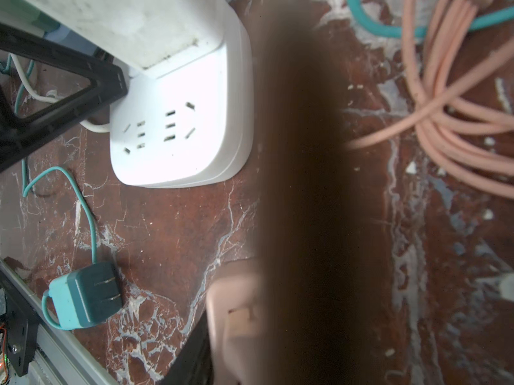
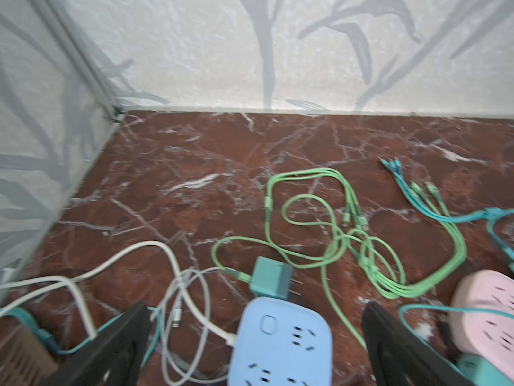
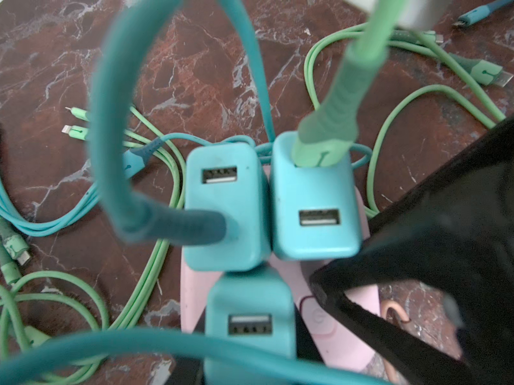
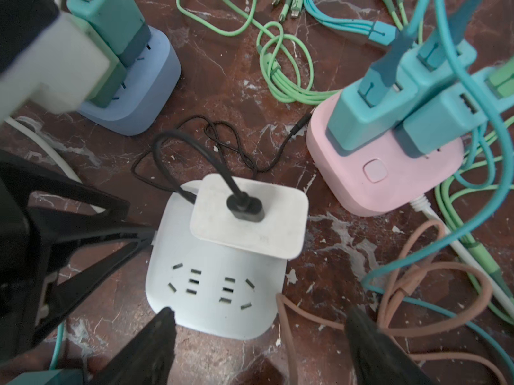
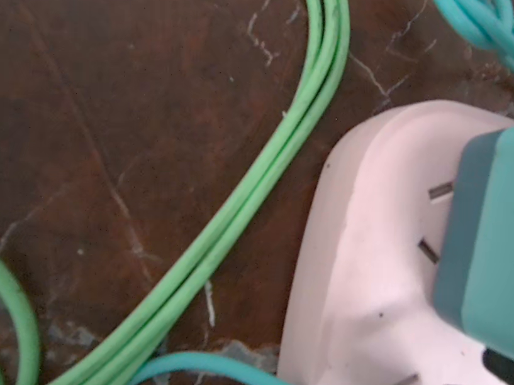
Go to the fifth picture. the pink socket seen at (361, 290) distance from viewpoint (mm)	89
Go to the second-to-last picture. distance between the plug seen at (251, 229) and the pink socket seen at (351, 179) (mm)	98
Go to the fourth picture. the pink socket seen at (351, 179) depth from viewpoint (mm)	162
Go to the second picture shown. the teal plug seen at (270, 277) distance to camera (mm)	267
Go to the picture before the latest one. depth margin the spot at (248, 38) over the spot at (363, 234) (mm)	53
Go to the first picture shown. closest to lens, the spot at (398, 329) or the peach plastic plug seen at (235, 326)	peach plastic plug seen at (235, 326)
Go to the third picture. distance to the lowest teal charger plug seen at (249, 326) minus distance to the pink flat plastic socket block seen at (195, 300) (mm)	-45
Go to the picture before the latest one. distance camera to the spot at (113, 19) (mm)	168
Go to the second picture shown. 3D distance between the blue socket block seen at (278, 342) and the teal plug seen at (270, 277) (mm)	63
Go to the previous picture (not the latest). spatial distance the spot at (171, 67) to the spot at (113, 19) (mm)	51
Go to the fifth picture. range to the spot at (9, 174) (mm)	106
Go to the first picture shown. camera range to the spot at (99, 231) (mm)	198
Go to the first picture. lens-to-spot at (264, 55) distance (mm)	127
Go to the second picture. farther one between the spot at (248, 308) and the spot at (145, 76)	spot at (145, 76)
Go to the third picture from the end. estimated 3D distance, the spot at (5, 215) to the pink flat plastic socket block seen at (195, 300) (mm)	166
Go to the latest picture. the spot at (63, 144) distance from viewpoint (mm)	107
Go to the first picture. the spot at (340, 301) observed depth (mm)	102
